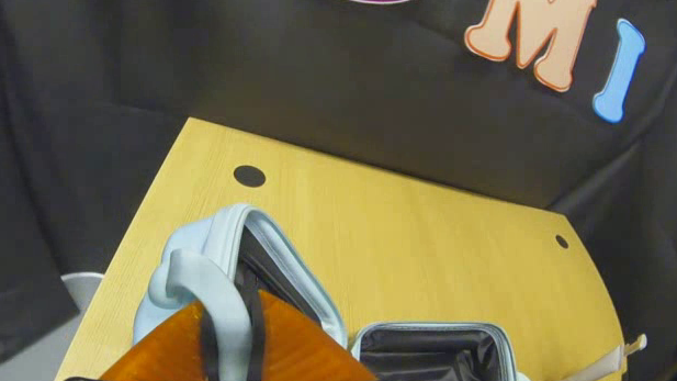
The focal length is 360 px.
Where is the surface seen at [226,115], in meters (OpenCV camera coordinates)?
(-0.199, -0.152, 0.593)

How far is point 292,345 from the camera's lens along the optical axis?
0.11 meters

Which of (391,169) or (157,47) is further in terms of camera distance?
(391,169)

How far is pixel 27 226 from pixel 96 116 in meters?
0.37

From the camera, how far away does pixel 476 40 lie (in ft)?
1.75

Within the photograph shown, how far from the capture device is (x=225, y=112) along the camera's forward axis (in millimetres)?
587

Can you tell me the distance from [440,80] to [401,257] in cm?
34.6

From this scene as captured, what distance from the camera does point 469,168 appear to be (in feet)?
2.50

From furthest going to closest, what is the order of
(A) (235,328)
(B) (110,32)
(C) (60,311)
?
(C) (60,311) > (B) (110,32) > (A) (235,328)

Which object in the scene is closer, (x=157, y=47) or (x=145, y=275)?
(x=145, y=275)

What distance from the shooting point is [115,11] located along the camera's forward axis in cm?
40.1

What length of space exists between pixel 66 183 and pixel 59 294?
42.9 cm

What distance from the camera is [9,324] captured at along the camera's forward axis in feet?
1.81

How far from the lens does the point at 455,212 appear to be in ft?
2.35

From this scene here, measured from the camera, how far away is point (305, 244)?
1.622ft

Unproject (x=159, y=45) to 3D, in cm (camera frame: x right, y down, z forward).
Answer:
(-28.0, -26.7, 46.6)

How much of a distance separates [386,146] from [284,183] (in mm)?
231
